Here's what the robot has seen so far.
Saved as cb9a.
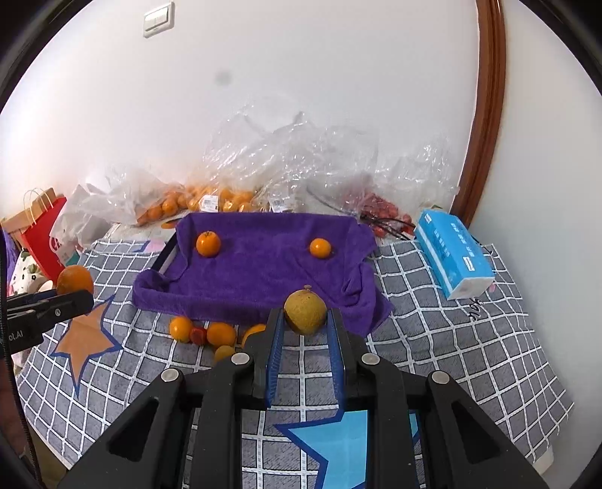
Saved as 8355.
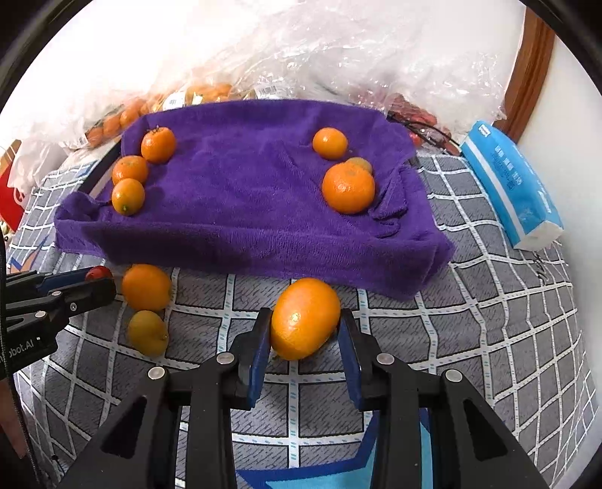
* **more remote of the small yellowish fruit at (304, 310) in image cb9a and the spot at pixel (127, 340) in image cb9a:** the spot at pixel (127, 340) in image cb9a
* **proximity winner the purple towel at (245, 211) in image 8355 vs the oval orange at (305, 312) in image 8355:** the oval orange
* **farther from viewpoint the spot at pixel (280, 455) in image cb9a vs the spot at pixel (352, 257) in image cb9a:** the spot at pixel (352, 257) in image cb9a
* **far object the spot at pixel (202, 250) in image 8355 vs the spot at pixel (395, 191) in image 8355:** the spot at pixel (395, 191) in image 8355
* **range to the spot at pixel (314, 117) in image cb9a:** 17.4 inches
